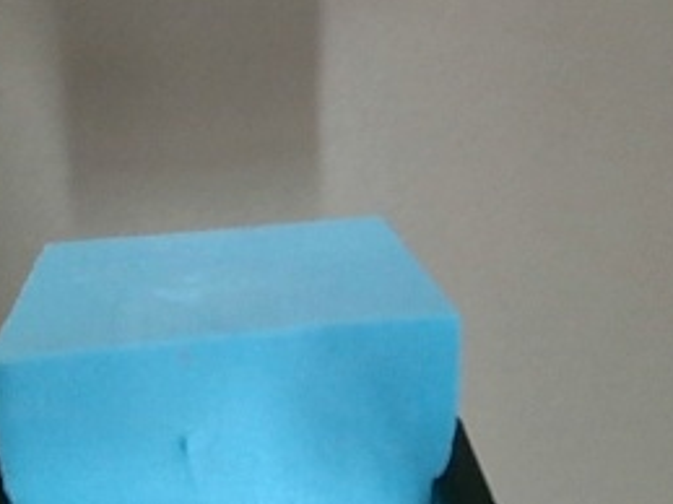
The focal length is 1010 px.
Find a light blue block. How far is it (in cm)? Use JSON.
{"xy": [222, 406], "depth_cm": 12.9}
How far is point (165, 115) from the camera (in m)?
0.252
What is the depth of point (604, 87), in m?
0.264
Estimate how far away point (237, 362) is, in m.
0.128
